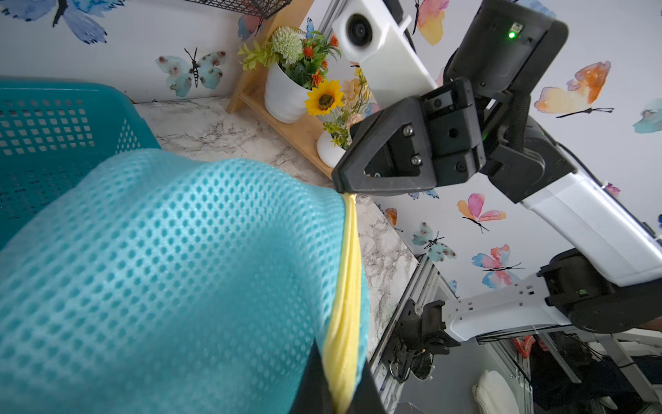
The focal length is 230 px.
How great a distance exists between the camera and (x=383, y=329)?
572 millimetres

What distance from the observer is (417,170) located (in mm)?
165

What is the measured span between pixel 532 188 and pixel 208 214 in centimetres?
27.7

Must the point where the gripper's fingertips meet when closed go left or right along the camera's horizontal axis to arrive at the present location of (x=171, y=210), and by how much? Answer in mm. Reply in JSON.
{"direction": "left", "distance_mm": 51}

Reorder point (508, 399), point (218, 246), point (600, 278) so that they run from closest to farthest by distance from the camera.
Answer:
point (218, 246)
point (600, 278)
point (508, 399)

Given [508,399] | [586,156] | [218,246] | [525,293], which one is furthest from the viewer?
[508,399]

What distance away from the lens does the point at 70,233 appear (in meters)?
0.063

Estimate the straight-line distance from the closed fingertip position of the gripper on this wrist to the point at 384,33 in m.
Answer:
0.173

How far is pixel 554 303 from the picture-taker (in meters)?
0.326

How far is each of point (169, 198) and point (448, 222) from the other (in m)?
0.786

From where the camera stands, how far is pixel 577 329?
319mm

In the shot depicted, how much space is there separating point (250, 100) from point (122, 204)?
0.563 meters

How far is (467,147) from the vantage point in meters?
0.158

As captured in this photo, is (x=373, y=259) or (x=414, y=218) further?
(x=414, y=218)

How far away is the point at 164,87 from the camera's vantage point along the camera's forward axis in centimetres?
49.9

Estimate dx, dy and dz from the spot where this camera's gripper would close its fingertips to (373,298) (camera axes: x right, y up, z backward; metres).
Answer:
(0.102, -0.160, -0.503)

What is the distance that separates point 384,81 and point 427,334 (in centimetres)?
47.7

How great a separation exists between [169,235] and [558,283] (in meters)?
0.464

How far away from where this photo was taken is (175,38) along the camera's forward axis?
17.43 inches

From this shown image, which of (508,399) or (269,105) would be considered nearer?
(269,105)

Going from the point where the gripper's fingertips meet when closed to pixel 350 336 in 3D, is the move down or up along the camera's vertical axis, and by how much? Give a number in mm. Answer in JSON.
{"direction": "up", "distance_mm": 18}

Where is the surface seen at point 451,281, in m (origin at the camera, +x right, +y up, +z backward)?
(0.410, -0.229, -0.808)

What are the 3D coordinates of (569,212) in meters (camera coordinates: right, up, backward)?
(0.238, -0.001, -0.235)

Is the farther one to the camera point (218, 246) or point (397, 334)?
point (397, 334)

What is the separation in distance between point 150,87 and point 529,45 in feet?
2.038

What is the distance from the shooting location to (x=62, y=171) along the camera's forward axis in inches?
13.93

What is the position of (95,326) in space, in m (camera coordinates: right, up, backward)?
(-0.061, -0.027, -0.059)
